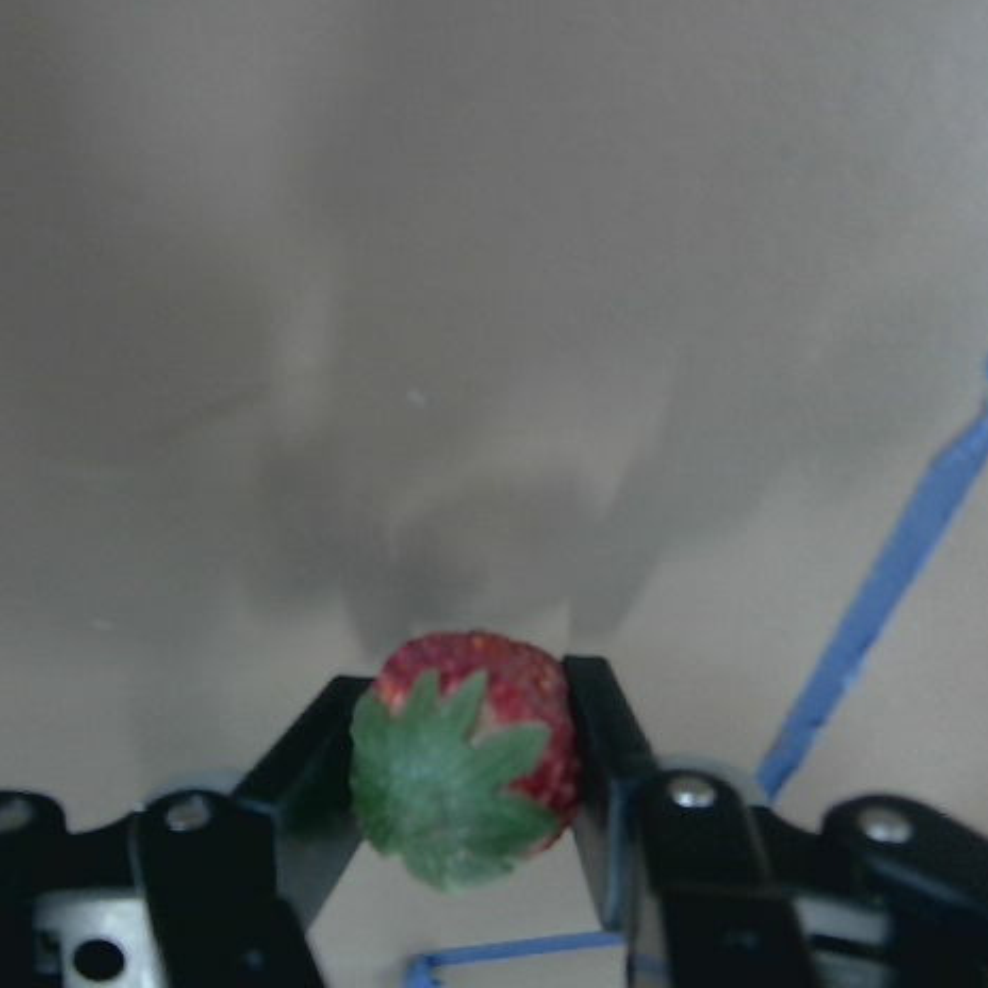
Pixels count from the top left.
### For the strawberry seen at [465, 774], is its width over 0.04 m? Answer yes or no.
no

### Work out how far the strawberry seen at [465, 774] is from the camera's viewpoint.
0.120 m

